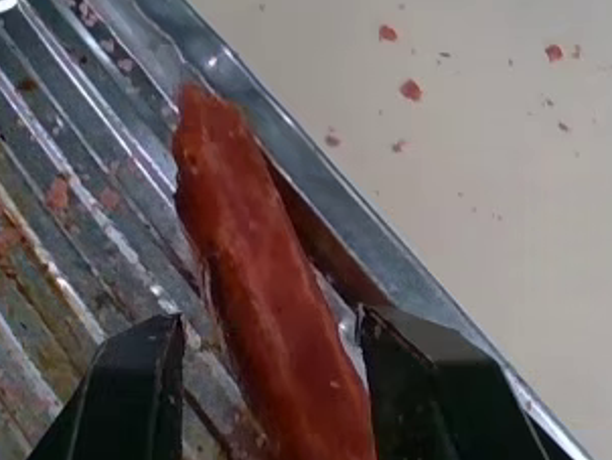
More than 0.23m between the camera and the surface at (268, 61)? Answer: no
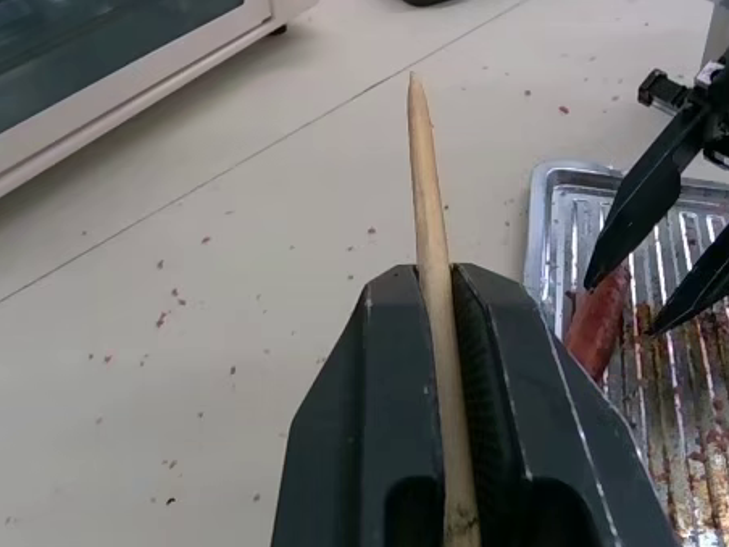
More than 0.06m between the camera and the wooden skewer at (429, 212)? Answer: yes
